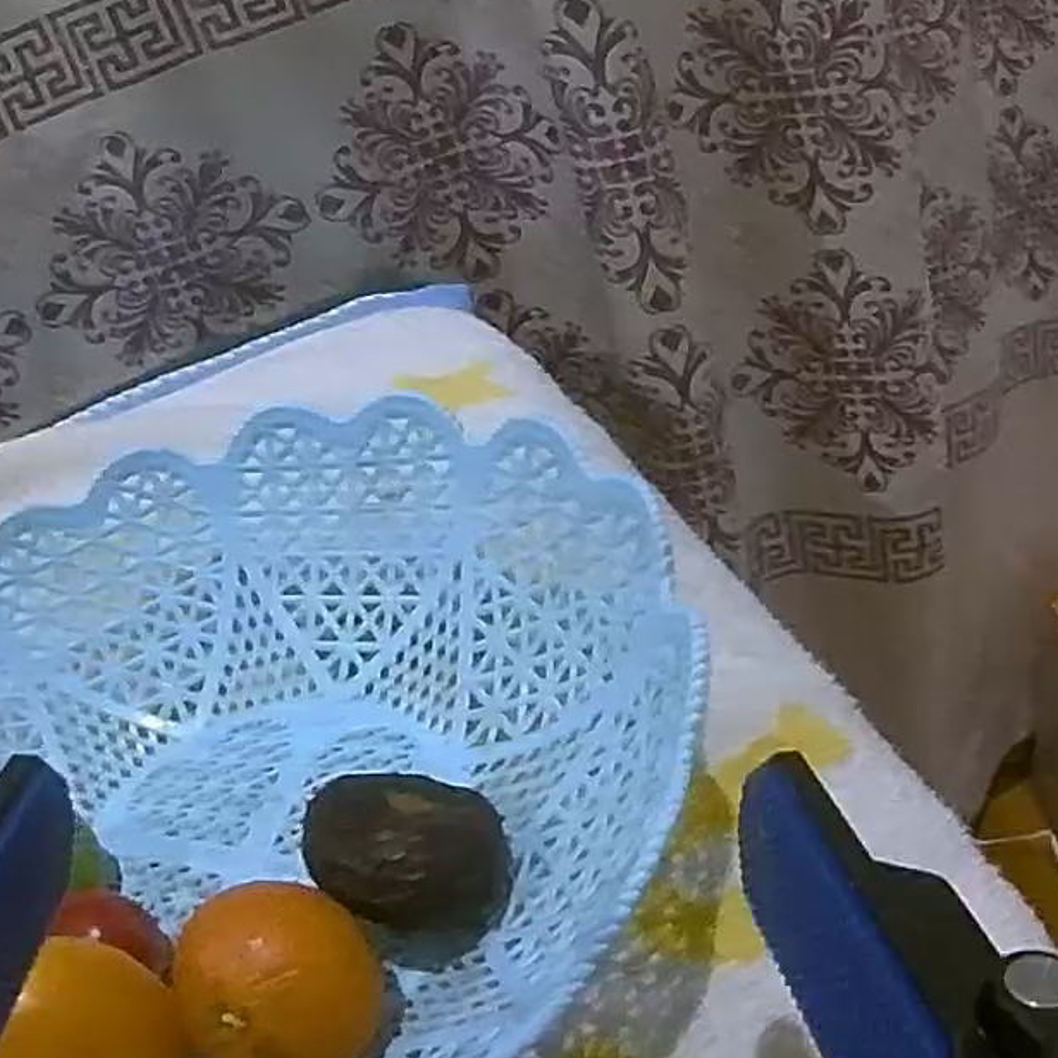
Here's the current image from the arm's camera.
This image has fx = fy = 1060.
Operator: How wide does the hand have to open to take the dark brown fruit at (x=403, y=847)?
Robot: About 39 mm.
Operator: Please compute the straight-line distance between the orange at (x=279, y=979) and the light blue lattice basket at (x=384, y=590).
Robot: ~123 mm
